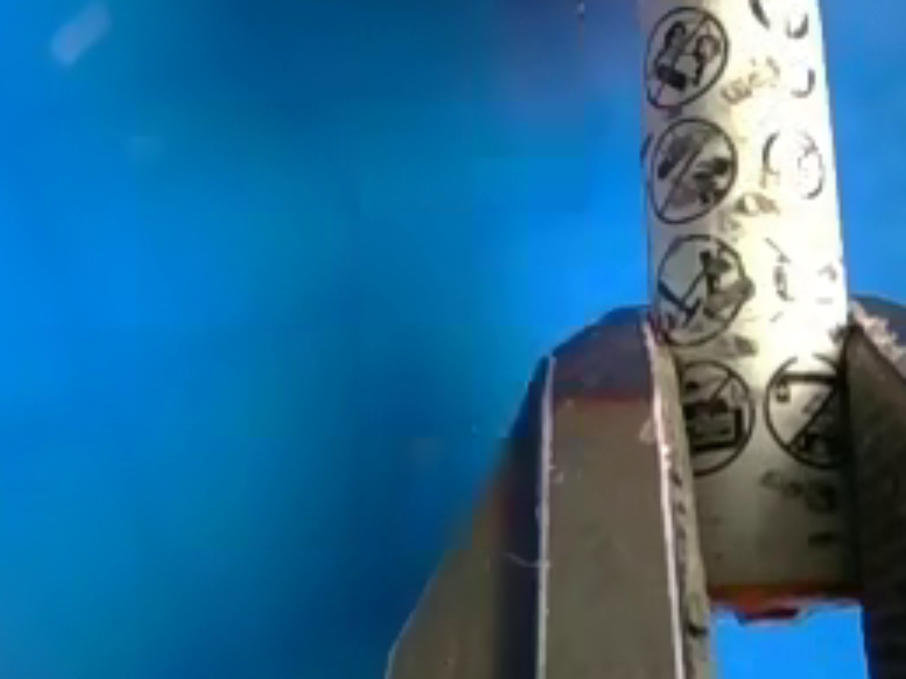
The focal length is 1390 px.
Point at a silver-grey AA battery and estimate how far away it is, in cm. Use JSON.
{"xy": [743, 197], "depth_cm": 9.8}
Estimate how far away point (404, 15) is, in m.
0.132
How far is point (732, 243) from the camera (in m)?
0.097
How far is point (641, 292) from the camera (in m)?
0.123
